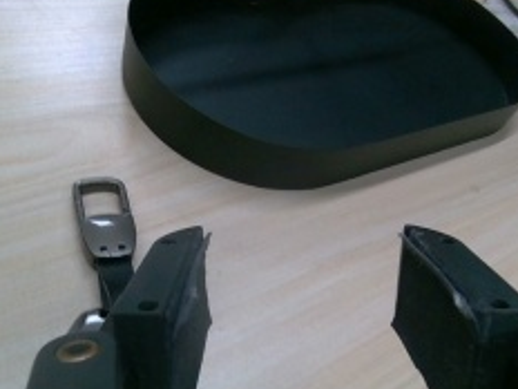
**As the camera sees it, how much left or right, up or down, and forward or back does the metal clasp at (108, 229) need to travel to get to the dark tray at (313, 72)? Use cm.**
right by 9.2 centimetres; up by 9.9 centimetres; forward by 11.5 centimetres

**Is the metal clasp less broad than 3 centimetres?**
yes

